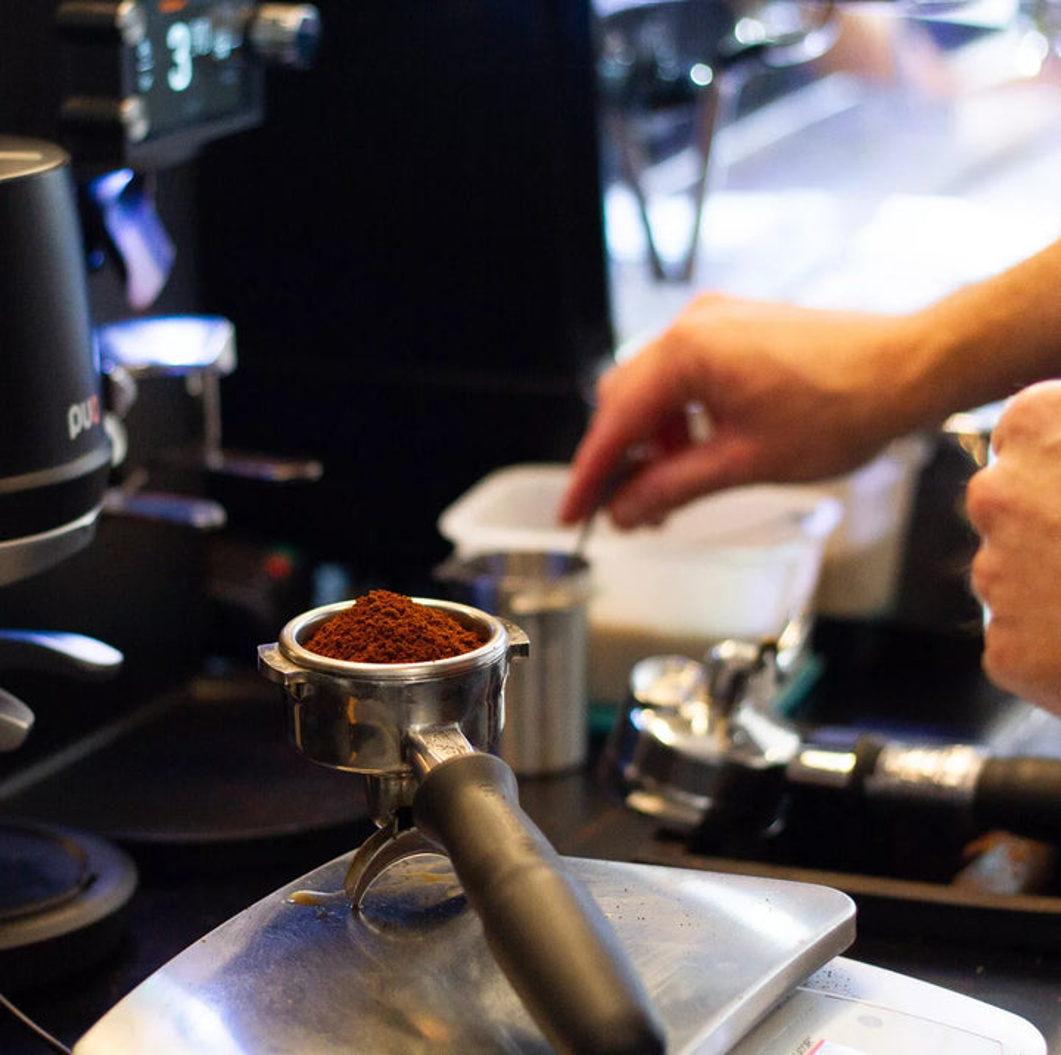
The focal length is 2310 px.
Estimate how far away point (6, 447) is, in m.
0.671
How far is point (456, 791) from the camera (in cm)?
59.3
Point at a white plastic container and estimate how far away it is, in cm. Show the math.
Position in the image: (663, 565)
Endpoints: (439, 529), (817, 582)
Span in pixels = sqrt((817 - 439)**2 + (582 - 529)**2) = 382 px
Real span ~ 16.2 cm
Distance from the camera = focal length * real span / span in pixels = 2310 * 16.2 / 382 = 98.0 cm
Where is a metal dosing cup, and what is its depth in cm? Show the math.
Position in the image: (550, 656)
Endpoints: (515, 553), (562, 771)
Span in pixels = sqrt((562 - 515)**2 + (771 - 553)**2) = 223 px
Real span ~ 8.7 cm
Distance from the camera = focal length * real span / span in pixels = 2310 * 8.7 / 223 = 90.1 cm
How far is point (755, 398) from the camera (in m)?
0.954
